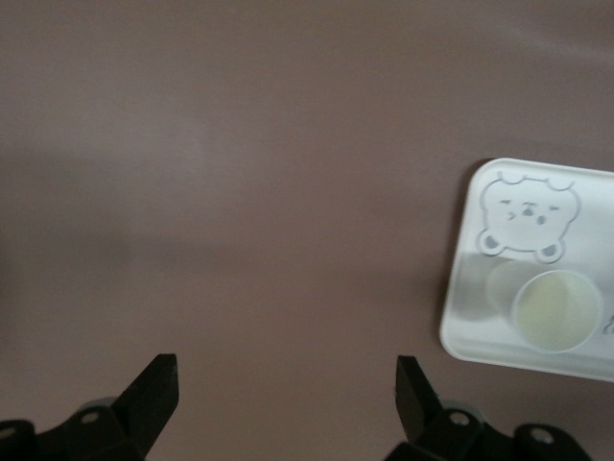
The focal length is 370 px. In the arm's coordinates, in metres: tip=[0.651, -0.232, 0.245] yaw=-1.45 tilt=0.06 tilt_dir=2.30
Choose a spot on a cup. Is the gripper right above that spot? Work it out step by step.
Cup: at (553, 306)
Where the gripper would land: (311, 263)
Error right in the image ≈ 0.215 m
Error up in the image ≈ -0.023 m
Image right, in the arm's axes = (cos(yaw), sin(yaw)) = (cos(-1.45), sin(-1.45)) = (0.121, -0.993)
Image up, in the arm's axes = (-sin(yaw), cos(yaw)) = (0.993, 0.121)
Move = error right * image right + error up * image up = 0.215 * (0.121, -0.993) + (-0.023) * (0.993, 0.121) = (0.003, -0.216) m
Target = tip + move = (0.651, -0.232) + (0.003, -0.216) = (0.654, -0.448) m
Distance to move = sqrt(0.003^2 + (-0.216)^2) = 0.216 m
Lined up (within 0.02 m)? 0.216 >= 0.02, so no
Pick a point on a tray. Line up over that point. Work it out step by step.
Tray: at (568, 234)
Where the gripper would land: (311, 263)
Error right in the image ≈ 0.275 m
Error up in the image ≈ 0.030 m
Image right, in the arm's axes = (cos(yaw), sin(yaw)) = (cos(-1.45), sin(-1.45)) = (0.121, -0.993)
Image up, in the arm's axes = (-sin(yaw), cos(yaw)) = (0.993, 0.121)
Move = error right * image right + error up * image up = 0.275 * (0.121, -0.993) + 0.030 * (0.993, 0.121) = (0.063, -0.269) m
Target = tip + move = (0.651, -0.232) + (0.063, -0.269) = (0.714, -0.501) m
Distance to move = sqrt(0.063^2 + (-0.269)^2) = 0.276 m
Lined up to begin with (within 0.02 m)? 0.276 >= 0.02, so no
